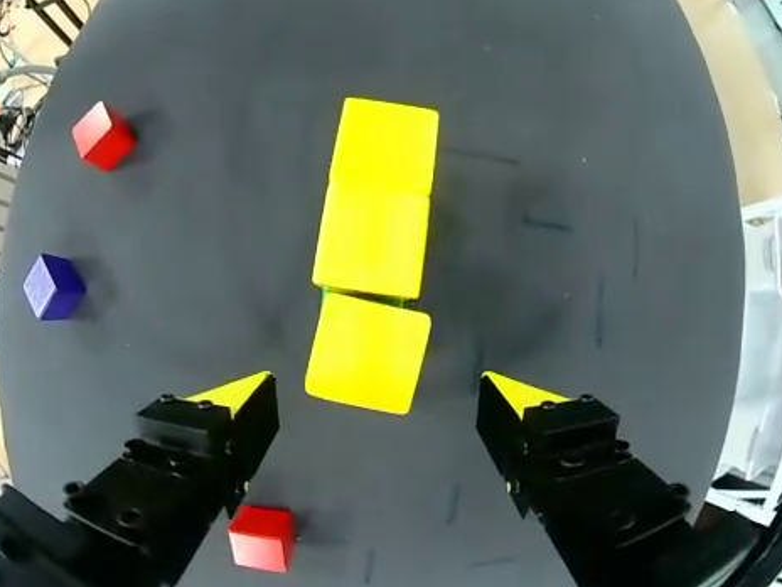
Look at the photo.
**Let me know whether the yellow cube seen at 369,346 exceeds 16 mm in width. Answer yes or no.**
yes

